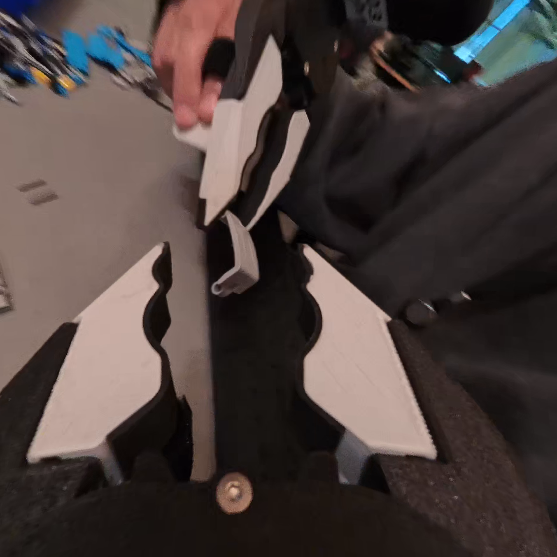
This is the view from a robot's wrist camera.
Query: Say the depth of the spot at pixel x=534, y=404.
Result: 244 millimeters.
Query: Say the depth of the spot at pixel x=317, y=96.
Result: 219 millimeters.
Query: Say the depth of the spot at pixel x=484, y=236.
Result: 316 millimeters.
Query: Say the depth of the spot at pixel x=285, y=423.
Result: 257 millimeters.
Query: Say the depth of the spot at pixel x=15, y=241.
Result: 224 millimeters.
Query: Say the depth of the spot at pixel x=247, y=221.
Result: 198 millimeters.
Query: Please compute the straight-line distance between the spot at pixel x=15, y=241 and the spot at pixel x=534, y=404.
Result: 381 millimeters.
